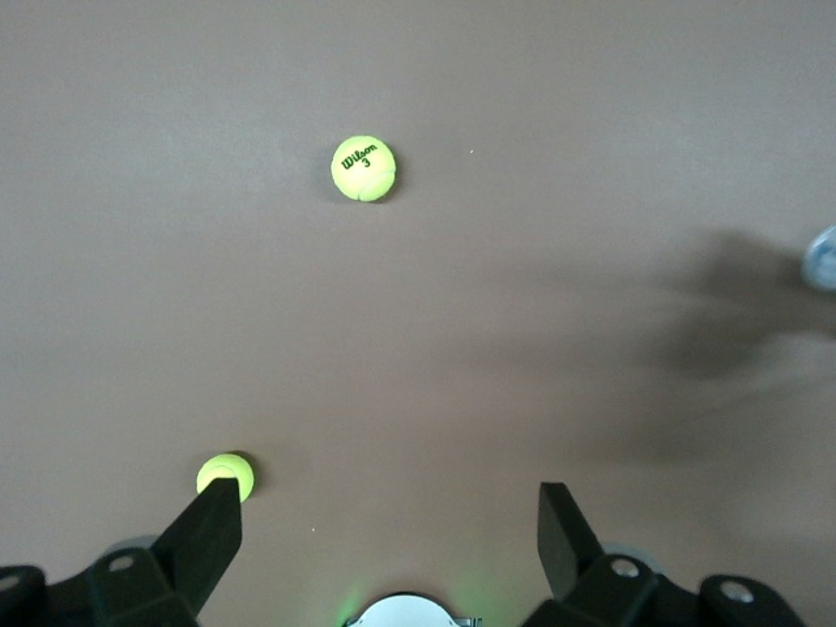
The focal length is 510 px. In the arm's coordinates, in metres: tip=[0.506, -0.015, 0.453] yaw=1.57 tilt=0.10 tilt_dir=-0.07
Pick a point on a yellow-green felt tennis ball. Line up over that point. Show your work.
Yellow-green felt tennis ball: pixel (363, 160)
Spot straight below the gripper: (416, 300)
Offset right in the image ≈ -0.049 m
Offset up in the image ≈ 0.158 m
Image right, in the arm's axes = (cos(yaw), sin(yaw)) = (cos(1.57), sin(1.57)) = (0.001, 1.000)
Image up, in the arm's axes = (-sin(yaw), cos(yaw)) = (-1.000, 0.001)
Move = offset right × image right + offset up × image up = -0.049 × (0.001, 1.000) + 0.158 × (-1.000, 0.001) = (-0.158, -0.049) m
New position = tip + move = (0.506, -0.015) + (-0.158, -0.049) = (0.348, -0.064) m
Length of the move = √((-0.158)² + (-0.049)²) = 0.165 m
Lined up before the move (within 0.02 m)? 0.165 ≥ 0.02, so no
